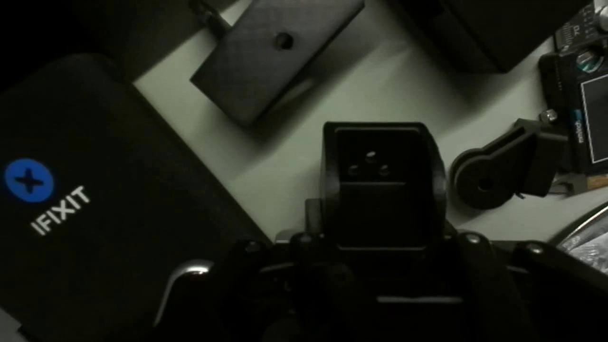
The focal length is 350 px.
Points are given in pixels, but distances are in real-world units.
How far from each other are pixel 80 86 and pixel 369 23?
0.453 ft

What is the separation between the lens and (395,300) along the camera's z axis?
98 mm

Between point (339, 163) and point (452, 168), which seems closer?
point (339, 163)

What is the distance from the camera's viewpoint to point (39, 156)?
16.3cm

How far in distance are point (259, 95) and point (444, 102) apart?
0.096 meters

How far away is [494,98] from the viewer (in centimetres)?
17.7

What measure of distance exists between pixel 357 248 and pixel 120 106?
5.00 inches

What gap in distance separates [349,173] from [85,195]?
5.02 inches

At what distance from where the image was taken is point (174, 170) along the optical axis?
0.174 m

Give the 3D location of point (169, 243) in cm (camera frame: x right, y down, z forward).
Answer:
(-7.0, 3.6, 17.9)

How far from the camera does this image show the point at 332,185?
0.136 metres

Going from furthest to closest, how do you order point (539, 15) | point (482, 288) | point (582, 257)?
point (582, 257), point (539, 15), point (482, 288)

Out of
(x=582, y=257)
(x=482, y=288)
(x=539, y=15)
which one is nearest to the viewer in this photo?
(x=482, y=288)

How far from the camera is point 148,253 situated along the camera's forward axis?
0.179 metres

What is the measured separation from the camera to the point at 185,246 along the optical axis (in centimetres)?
18.1

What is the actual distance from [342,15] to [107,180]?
0.132m

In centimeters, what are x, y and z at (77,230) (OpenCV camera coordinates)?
(-11.3, 2.9, 17.3)

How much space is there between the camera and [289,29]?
0.140 m

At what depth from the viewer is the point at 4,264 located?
177mm

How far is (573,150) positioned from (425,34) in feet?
0.300

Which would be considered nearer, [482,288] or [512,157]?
[482,288]

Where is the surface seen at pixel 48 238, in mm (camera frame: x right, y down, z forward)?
(-128, 32, 174)

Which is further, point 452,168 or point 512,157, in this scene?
point 452,168
